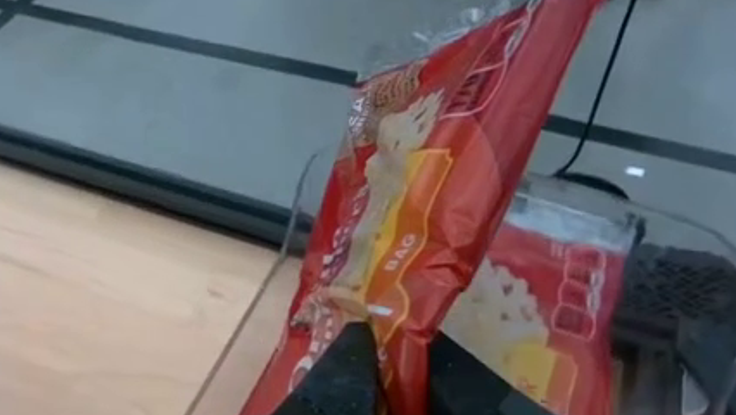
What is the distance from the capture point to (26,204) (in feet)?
1.14

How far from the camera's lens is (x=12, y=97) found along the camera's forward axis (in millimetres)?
1740

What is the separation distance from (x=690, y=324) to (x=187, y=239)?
27.2 centimetres

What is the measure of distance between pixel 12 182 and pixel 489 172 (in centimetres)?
37.1

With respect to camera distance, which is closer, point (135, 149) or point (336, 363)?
point (336, 363)

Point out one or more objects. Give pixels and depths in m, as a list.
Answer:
- red popcorn bag [432, 208]: 0.096 m

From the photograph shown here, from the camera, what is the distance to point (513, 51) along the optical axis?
0.336ft

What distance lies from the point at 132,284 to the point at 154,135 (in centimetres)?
143.5

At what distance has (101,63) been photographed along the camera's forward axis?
1.85 m

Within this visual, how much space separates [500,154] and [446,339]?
3.2 centimetres

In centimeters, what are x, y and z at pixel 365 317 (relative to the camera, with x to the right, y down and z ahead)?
(-0.1, 1.9, 9.7)

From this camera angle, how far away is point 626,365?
28.1 centimetres

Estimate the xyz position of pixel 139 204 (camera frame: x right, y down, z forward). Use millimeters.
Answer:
(-147, -2, 349)

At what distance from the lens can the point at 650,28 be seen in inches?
76.03

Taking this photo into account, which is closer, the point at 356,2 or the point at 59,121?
the point at 59,121

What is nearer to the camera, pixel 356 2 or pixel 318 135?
pixel 318 135

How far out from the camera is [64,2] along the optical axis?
6.816 feet

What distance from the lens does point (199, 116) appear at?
168.7cm
